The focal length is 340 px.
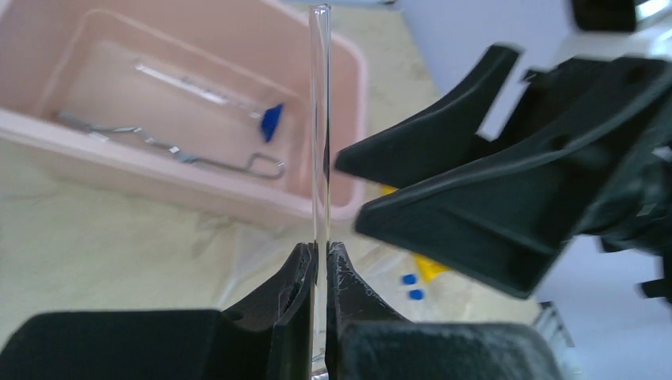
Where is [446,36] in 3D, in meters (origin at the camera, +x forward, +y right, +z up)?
(0.701, 0.218, 0.326)

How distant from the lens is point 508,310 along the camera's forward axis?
63.0 centimetres

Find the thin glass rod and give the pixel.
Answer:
[319, 118]

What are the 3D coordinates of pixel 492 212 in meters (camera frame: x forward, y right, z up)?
(0.137, 0.061, -0.008)

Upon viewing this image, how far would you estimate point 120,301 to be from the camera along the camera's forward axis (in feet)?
1.027

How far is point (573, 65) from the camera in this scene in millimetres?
158

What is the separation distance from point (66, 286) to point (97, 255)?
3.3 cm

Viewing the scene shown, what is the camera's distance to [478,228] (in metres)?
0.141

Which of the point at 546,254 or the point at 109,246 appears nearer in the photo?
the point at 546,254

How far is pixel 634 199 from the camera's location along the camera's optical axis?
0.160 m

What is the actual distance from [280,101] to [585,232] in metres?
0.376

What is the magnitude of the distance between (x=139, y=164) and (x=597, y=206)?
25.0cm

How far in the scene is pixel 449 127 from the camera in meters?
0.186

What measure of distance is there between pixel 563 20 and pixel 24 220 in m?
0.753

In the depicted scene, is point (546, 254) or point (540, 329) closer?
point (546, 254)

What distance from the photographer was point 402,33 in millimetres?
718

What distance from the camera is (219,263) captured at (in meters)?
0.372
